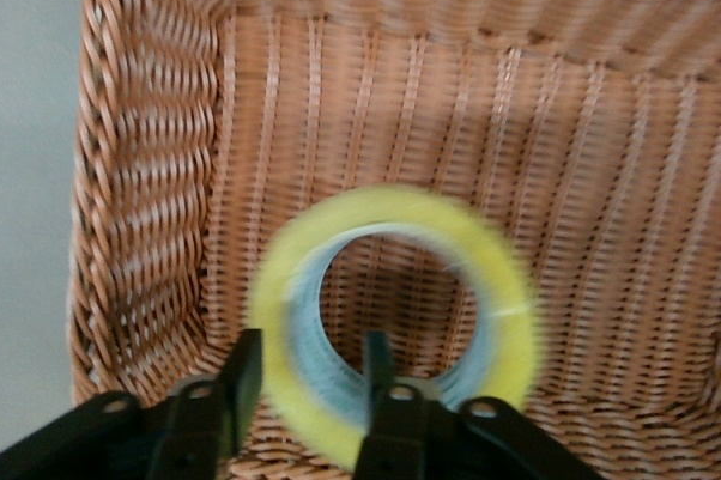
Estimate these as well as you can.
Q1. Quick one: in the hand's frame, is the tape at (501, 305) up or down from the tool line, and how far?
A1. up 21 mm

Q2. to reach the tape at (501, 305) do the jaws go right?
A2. yes

